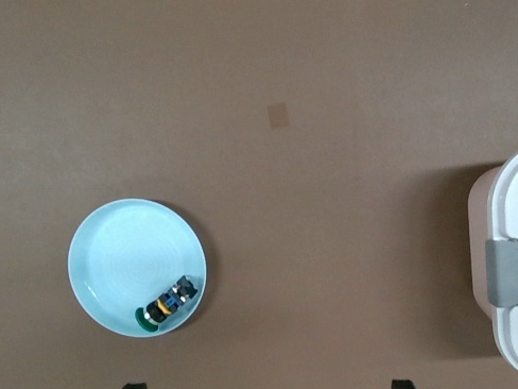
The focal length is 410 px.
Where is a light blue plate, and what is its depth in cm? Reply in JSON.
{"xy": [133, 247], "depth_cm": 54.9}
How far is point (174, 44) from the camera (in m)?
0.517
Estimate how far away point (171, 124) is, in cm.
53.0
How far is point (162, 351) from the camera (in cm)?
56.9
